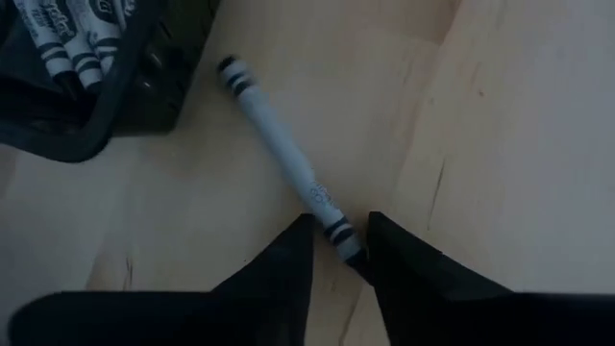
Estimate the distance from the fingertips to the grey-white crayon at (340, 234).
11 millimetres.
